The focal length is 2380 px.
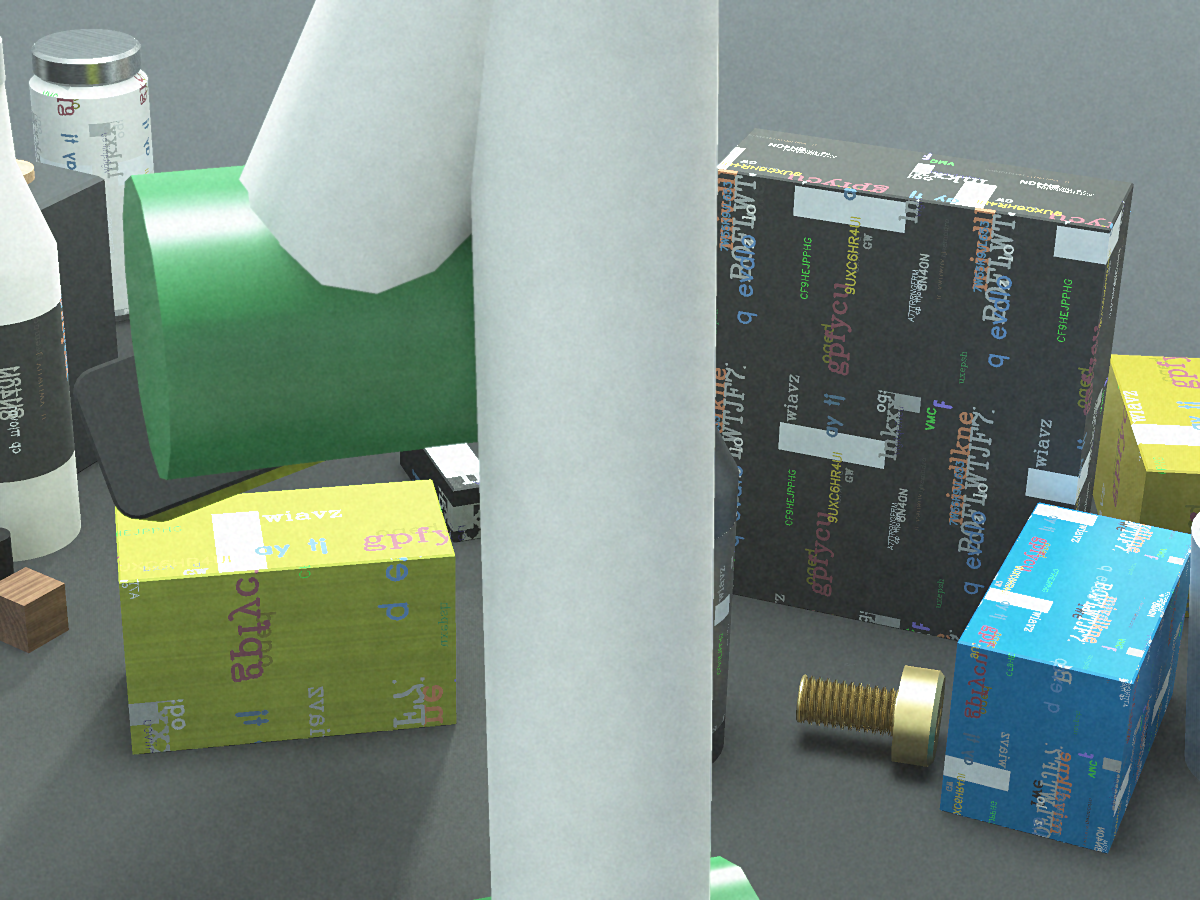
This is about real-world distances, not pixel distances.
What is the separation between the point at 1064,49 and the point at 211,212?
107.5 cm

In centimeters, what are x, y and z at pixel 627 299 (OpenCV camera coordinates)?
(0.6, -3.3, 51.8)

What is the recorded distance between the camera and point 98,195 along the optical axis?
1.102 metres

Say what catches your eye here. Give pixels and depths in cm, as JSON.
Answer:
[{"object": "bolt", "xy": [882, 711], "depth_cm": 92.9}, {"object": "cube", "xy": [31, 609], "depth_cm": 99.0}]

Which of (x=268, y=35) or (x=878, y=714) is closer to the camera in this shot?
(x=878, y=714)

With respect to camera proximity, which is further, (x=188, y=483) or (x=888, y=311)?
(x=888, y=311)

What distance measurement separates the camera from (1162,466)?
1.015 m

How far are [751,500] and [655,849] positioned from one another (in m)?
0.466

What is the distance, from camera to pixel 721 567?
0.894m

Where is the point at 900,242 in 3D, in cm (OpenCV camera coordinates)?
(12.0, -8.3, 95.3)

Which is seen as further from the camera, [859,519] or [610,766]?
[859,519]

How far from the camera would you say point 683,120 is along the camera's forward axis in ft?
1.674

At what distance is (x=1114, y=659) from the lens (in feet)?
2.845

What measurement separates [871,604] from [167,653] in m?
0.306

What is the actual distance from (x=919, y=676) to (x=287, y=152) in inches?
18.36

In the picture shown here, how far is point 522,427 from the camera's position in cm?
53.4

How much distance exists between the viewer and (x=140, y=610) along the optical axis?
90.3 centimetres

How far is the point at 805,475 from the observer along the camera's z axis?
1.014 m
